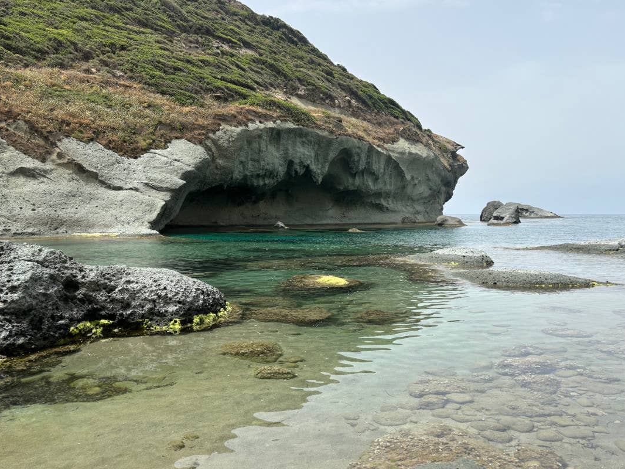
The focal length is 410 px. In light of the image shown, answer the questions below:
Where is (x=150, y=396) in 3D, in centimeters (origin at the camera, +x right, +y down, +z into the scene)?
(-190, 189, 483)

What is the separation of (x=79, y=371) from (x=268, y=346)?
8.84 feet

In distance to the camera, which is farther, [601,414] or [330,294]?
[330,294]

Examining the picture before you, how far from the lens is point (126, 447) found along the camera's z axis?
373 cm

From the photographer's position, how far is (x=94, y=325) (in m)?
7.71

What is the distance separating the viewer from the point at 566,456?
3.65 metres

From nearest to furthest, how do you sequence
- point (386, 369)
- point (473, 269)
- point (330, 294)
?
point (386, 369) → point (330, 294) → point (473, 269)

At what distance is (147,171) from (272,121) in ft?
53.9

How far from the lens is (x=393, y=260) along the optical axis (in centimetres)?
1927

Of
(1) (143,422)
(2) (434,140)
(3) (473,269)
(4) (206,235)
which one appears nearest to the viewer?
(1) (143,422)

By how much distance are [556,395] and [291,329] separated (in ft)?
14.5

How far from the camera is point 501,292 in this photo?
38.9 feet

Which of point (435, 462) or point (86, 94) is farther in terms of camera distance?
point (86, 94)

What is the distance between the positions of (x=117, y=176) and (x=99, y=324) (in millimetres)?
27715

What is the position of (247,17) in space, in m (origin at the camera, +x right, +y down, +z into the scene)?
(-12.50, -41.60, 79.50)

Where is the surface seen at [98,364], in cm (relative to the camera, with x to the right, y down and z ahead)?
(-310, 188, 599)

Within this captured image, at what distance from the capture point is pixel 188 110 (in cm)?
4038

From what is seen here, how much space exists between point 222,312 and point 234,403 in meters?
4.35

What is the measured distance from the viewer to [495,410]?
4.51 m

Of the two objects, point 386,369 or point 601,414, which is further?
point 386,369

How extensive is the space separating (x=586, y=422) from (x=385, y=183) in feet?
190

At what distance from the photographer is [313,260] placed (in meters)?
19.4

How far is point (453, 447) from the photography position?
12.3ft
